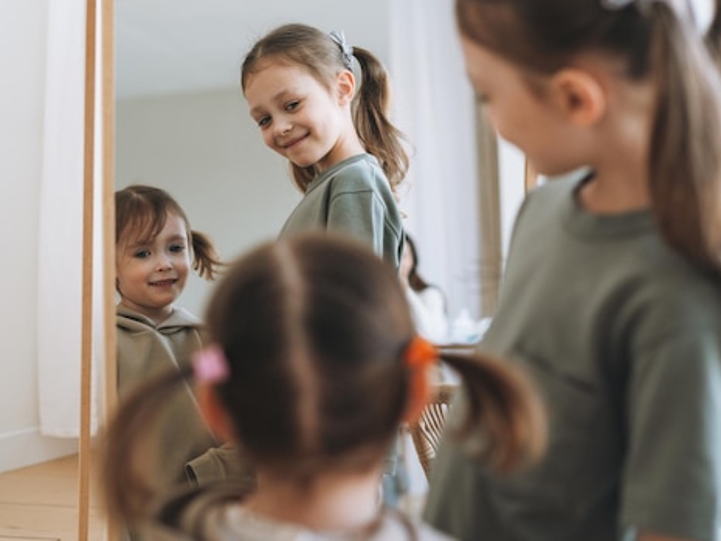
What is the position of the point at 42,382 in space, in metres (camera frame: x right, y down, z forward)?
(-0.91, 0.32, 2.47)

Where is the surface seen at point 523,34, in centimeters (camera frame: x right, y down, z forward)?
(13, -19, 70)

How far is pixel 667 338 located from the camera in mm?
660

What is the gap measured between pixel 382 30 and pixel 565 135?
0.88 m

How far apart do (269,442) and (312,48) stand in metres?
0.78

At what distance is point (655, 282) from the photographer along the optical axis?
2.21ft

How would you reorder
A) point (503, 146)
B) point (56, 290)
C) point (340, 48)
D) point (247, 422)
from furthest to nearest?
1. point (56, 290)
2. point (503, 146)
3. point (340, 48)
4. point (247, 422)

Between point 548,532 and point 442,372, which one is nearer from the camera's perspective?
point 548,532

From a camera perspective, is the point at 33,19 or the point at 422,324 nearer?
the point at 422,324

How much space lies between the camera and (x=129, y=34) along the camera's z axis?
4.90 ft

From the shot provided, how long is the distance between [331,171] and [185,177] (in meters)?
0.34

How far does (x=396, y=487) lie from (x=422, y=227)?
0.69m

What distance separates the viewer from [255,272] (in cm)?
66

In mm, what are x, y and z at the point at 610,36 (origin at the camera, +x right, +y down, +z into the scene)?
(197, -184, 680)

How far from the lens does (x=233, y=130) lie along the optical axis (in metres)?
1.45

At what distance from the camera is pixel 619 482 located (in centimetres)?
77

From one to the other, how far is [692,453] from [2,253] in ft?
7.29

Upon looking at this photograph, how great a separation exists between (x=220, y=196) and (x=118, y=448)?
0.82 m

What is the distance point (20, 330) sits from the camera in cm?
252

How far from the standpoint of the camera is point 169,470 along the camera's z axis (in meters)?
1.34

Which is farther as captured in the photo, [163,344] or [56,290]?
[56,290]

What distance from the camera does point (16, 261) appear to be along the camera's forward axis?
2491 mm

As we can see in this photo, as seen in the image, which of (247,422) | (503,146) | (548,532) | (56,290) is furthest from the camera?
(56,290)
